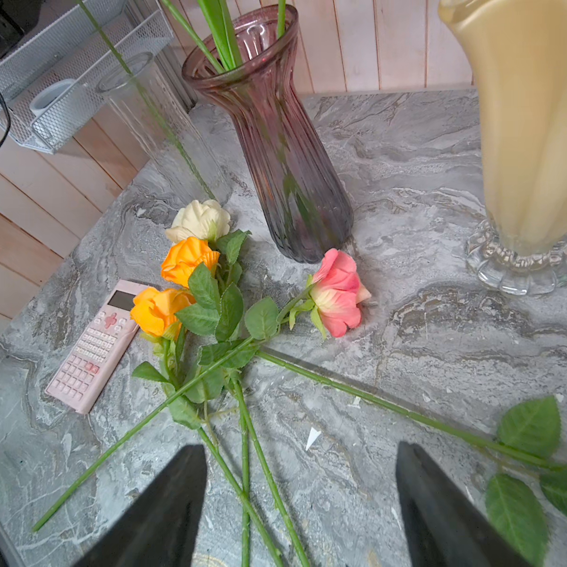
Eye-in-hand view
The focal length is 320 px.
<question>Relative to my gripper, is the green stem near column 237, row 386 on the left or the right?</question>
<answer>Left, as far as I can tell.</answer>
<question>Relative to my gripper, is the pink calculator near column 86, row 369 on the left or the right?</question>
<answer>Left, as far as I can tell.</answer>
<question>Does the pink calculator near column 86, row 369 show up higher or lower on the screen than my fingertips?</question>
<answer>The pink calculator near column 86, row 369 is higher in the image.</answer>
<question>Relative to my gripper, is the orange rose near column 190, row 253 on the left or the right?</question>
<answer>Left, as far as I can tell.</answer>
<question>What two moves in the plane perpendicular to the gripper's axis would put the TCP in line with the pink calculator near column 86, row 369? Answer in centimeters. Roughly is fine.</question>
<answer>It's 28 cm to the left and 19 cm down in the gripper's frame.</answer>
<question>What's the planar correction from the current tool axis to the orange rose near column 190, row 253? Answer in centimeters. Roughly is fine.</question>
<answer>Aligning the claw with the orange rose near column 190, row 253 in the gripper's frame takes 14 cm to the left and 6 cm down.</answer>
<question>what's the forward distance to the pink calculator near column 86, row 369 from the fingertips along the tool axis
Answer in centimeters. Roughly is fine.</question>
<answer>Approximately 25 cm.</answer>
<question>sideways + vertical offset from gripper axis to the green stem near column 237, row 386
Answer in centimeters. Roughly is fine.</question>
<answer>In the tool frame, pointing the fingers straight at the green stem near column 237, row 386 calls for a shift of 7 cm to the left and 15 cm down.</answer>
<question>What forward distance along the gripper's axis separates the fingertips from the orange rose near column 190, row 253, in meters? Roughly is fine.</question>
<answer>About 0.29 m, forward only.</answer>
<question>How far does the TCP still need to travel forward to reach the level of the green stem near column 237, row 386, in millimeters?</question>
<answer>Approximately 179 mm.</answer>
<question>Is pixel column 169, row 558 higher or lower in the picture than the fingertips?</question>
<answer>In the picture, pixel column 169, row 558 appears lower than the fingertips.</answer>
